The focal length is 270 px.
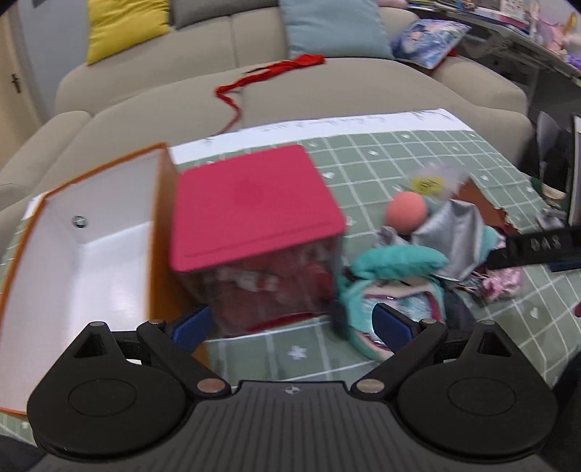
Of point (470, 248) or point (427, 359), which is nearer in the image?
point (427, 359)

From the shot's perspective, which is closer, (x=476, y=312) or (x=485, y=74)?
(x=476, y=312)

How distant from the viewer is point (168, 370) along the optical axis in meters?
0.064

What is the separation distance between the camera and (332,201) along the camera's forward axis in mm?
186

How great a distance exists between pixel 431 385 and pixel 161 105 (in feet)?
3.029

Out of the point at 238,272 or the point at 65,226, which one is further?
the point at 65,226

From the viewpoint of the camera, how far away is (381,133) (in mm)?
471

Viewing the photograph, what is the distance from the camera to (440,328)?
0.084 meters

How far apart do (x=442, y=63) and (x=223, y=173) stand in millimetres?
1062

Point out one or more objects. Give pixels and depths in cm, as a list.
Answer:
- silver cloth [450, 229]: 25.2 cm
- red lid [254, 203]: 19.0 cm
- open orange-edged box [91, 254]: 32.5 cm
- teal plush doll [396, 265]: 21.2 cm
- green checked tablecloth [418, 153]: 42.5 cm
- coral ball [406, 213]: 27.9 cm

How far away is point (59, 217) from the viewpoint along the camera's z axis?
0.928 feet

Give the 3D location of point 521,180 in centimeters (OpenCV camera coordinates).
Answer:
(43.4, -11.5, 36.5)

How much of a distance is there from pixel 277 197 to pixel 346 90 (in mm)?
588

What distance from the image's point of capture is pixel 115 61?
0.815 m

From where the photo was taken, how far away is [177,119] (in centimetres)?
61.1

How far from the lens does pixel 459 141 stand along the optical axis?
1.486ft

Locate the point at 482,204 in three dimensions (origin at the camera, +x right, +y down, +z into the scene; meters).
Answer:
(0.235, -0.046, 0.273)

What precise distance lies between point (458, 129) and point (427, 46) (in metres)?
0.568
